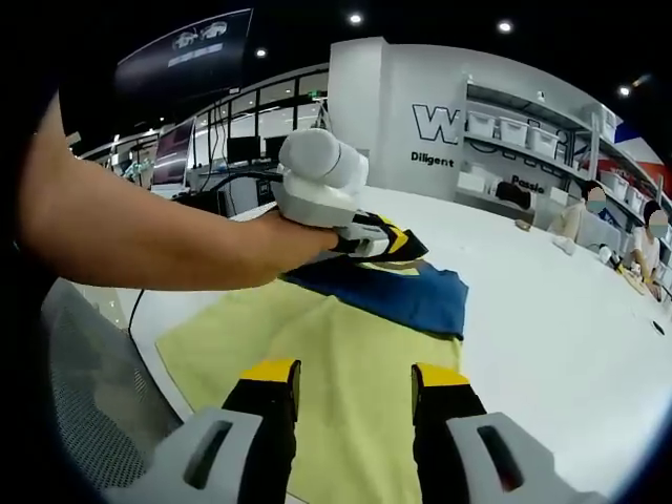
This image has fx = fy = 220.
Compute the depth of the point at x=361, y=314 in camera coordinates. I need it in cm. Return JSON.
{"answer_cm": 30}
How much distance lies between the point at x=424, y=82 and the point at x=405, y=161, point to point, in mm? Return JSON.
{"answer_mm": 1091}
